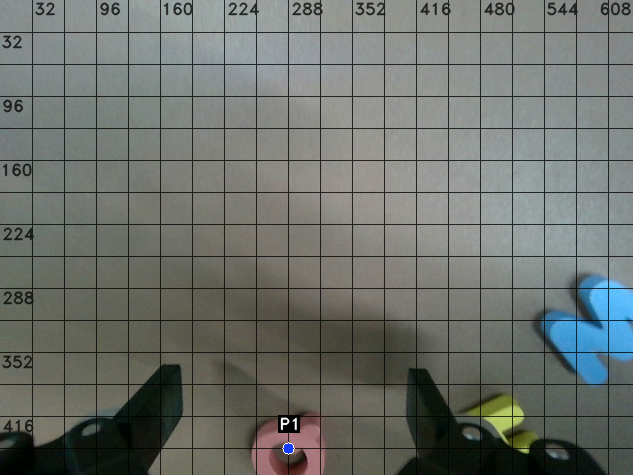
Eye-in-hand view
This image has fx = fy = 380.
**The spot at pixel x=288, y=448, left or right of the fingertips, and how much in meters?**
left: 0.003 m

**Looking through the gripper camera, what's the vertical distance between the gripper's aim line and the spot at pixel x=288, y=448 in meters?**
down: 0.027 m

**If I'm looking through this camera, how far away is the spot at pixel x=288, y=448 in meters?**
~0.164 m

